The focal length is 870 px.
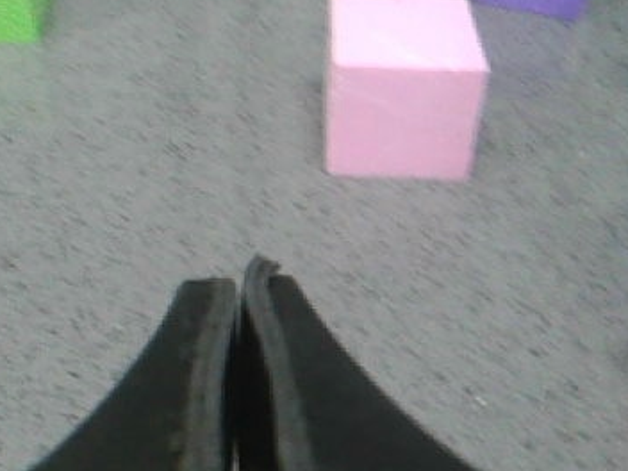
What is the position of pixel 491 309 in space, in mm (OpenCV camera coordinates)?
(66, 27, 344)

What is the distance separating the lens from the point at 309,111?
1.408ft

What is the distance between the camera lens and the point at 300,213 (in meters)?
0.38

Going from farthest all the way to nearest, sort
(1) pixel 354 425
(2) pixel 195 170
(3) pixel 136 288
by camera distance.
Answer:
(2) pixel 195 170 → (3) pixel 136 288 → (1) pixel 354 425

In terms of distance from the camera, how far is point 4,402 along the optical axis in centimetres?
30.1

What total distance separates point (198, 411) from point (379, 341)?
249 millimetres

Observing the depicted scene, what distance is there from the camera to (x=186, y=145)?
16.00 inches

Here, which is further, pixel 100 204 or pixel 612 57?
pixel 612 57

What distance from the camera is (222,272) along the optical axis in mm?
350

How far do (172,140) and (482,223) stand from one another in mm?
146

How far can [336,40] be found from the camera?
0.37m

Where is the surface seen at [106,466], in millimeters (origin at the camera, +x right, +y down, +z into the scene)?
(-17, 19, 73)

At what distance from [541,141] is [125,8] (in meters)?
0.24

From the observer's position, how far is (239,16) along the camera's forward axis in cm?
49.3

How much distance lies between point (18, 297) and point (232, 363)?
0.25m

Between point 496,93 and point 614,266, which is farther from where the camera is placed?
point 496,93

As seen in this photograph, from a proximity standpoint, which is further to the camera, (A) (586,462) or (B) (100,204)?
(B) (100,204)

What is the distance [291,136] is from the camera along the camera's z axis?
0.41 metres

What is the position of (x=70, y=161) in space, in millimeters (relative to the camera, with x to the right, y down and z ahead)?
(-112, -33, 394)

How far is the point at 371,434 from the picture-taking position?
8.0 cm

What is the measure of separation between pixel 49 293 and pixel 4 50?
184 millimetres

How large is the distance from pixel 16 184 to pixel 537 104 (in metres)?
0.25

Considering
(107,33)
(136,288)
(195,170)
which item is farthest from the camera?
(107,33)
